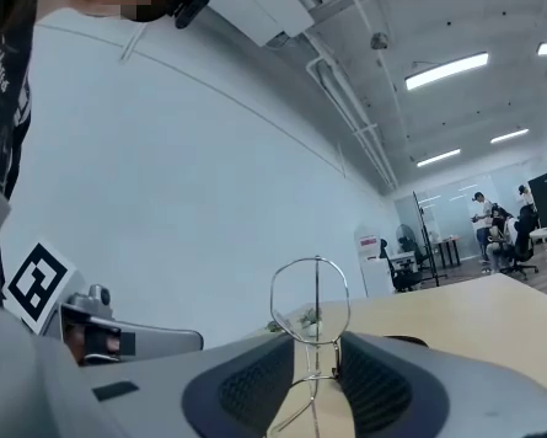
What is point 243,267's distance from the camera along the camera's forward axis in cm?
88.4

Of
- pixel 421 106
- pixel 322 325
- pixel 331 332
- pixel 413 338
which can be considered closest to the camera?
pixel 413 338

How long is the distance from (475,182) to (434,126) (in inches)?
71.52

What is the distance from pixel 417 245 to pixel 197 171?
5028 millimetres

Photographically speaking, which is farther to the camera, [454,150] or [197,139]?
[454,150]

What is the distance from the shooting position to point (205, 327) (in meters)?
0.648

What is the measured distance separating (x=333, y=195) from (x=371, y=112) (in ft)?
8.324

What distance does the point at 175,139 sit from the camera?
83.9cm

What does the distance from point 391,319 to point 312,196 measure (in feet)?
4.255

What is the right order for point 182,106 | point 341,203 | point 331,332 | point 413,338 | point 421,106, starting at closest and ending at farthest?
point 413,338
point 331,332
point 182,106
point 341,203
point 421,106

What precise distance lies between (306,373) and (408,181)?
17.915 ft

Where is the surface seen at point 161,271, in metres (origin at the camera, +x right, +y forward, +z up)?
(-0.408, 0.627, -0.177)

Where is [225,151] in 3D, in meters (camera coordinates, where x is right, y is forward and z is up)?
(-0.278, 1.054, 0.380)

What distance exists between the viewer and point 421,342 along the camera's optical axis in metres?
0.222

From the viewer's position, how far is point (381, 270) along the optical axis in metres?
1.840

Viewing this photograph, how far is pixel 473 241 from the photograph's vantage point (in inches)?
111.55

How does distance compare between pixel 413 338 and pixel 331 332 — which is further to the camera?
pixel 331 332

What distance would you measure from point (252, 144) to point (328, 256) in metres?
1.060

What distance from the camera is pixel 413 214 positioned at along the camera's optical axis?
399.7cm

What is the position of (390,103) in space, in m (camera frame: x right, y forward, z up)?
(2.132, 2.866, 2.326)

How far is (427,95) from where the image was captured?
2.479 meters

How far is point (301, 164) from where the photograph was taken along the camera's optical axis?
5.569 feet

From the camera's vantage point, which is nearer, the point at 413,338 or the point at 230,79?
the point at 413,338
